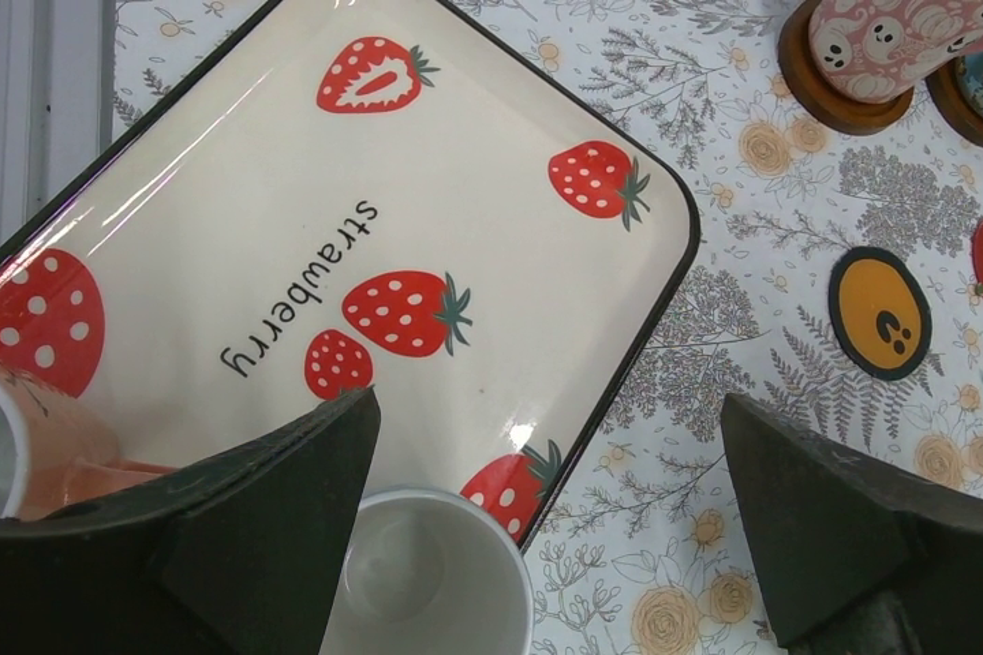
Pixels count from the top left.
- left/right shift for the white ceramic mug at 425,580: left: 58 mm
- fingertip-nearest of the peach ceramic mug at 29,437, the dark brown round coasters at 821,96: the peach ceramic mug
- range to the white ceramic mug at 425,580: 271 mm
